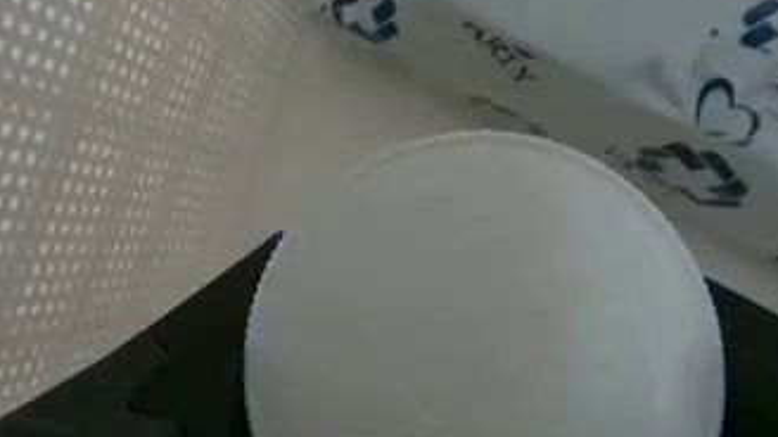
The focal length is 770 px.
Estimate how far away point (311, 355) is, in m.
0.068
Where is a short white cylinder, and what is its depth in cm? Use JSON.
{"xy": [485, 340], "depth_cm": 6.9}
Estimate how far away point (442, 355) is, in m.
0.068
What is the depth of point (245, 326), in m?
0.076
